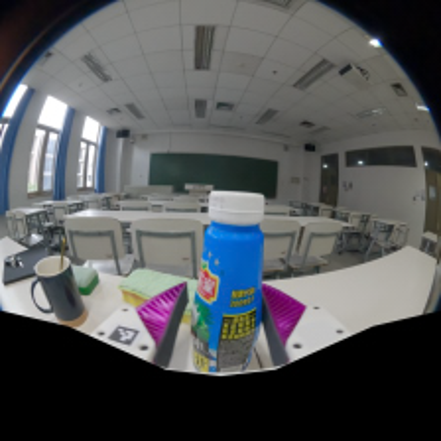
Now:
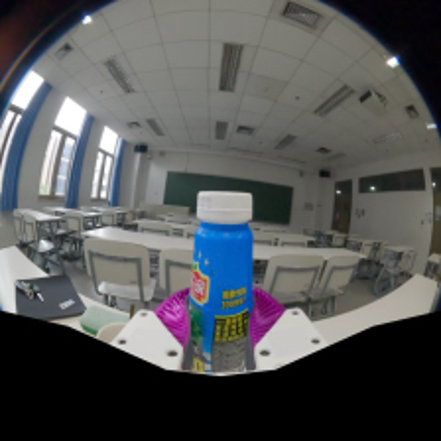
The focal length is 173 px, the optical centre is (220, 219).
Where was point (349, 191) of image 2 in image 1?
[336, 165]
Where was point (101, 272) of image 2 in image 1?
[80, 250]
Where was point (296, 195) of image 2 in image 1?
[281, 169]
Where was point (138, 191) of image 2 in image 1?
[123, 176]
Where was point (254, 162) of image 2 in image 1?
[238, 138]
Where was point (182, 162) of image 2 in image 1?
[164, 143]
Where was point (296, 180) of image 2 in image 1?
[281, 154]
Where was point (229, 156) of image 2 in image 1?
[211, 133]
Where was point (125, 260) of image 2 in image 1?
[100, 235]
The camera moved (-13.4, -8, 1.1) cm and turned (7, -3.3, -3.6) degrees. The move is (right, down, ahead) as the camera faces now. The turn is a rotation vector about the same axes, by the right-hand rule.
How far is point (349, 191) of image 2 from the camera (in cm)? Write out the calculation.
Same point in image 1: (336, 165)
Lens distortion: too large to triangulate
Depth ≈ 482.3 cm
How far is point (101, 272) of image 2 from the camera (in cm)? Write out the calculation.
Same point in image 1: (80, 250)
Lens distortion: too large to triangulate
Depth ≈ 84.2 cm
